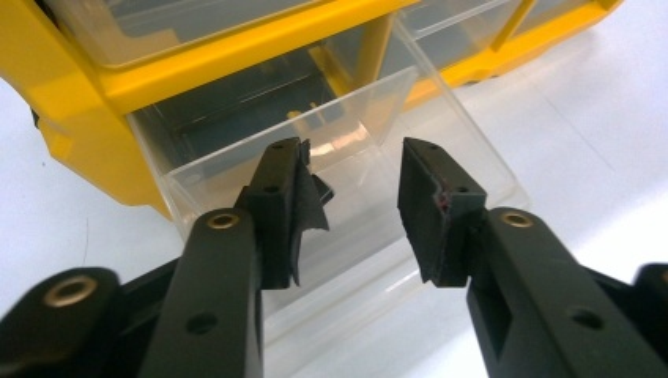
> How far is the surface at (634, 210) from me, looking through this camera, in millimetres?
251 mm
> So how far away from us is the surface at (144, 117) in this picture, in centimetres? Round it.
14 cm
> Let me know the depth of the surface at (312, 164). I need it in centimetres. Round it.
23 cm
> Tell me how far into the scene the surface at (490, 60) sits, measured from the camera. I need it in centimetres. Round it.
26 cm
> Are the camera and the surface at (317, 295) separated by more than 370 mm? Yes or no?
No
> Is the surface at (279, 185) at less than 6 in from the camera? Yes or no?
Yes
